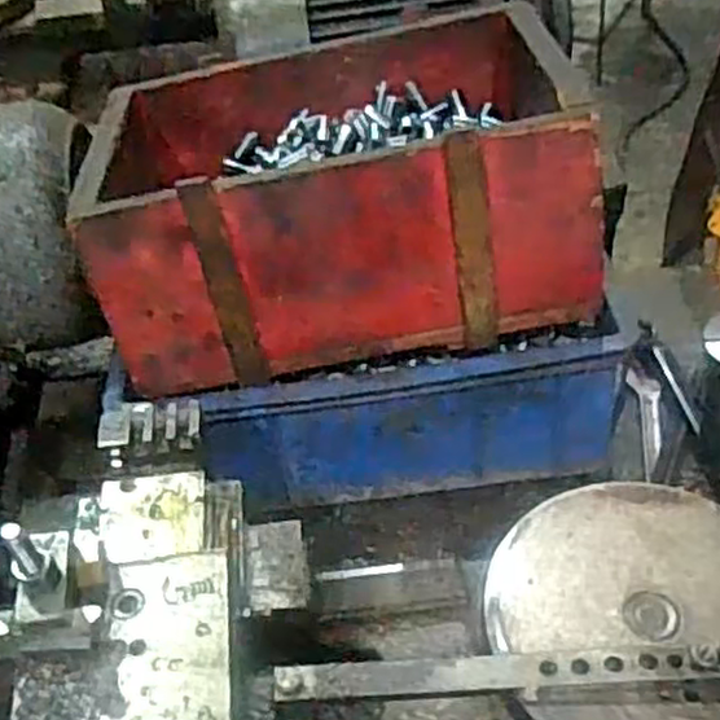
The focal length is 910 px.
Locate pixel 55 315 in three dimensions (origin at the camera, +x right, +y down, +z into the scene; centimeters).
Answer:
(-23.4, -3.3, 69.2)

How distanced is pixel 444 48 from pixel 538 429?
325mm

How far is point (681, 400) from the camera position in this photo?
805mm

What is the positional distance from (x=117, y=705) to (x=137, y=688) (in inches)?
0.50

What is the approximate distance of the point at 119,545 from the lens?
1.842 feet

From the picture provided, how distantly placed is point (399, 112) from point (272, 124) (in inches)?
4.33

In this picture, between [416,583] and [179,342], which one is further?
[179,342]

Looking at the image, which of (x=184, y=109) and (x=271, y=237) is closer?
(x=271, y=237)

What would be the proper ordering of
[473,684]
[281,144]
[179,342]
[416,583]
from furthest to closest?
1. [281,144]
2. [179,342]
3. [416,583]
4. [473,684]

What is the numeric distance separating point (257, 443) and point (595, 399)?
268 mm

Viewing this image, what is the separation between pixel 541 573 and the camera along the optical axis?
54.4 cm

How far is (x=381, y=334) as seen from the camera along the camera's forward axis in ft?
2.219

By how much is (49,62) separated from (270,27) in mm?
562

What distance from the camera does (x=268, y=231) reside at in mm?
614

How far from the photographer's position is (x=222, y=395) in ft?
2.183

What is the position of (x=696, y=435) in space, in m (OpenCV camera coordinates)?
(0.287, 0.066, 0.781)

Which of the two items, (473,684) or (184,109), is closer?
(473,684)

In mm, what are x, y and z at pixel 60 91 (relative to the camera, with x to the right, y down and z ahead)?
(-440, -390, 1353)

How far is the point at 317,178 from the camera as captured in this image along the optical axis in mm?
605

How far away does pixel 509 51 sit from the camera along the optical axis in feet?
2.589

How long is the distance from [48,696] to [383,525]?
357mm

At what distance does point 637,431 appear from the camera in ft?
2.614

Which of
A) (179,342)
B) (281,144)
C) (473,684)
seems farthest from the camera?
(281,144)
